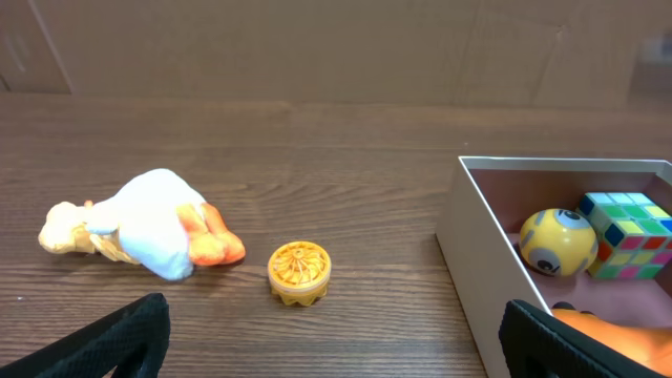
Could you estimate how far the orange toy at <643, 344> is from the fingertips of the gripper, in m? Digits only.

0.184

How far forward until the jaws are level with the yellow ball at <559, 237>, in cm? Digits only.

16.1

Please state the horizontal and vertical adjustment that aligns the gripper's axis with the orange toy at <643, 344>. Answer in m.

right: 0.159, down: 0.077

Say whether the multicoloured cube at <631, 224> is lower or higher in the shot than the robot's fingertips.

higher

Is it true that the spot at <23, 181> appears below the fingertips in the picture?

no

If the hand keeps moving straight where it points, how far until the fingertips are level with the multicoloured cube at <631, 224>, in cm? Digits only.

17.2

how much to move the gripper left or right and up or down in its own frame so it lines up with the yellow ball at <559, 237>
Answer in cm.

right: 18.1, down: 8.4

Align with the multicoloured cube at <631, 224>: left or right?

right

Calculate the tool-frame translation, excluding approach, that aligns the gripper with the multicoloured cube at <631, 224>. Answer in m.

right: 0.247, down: 0.077

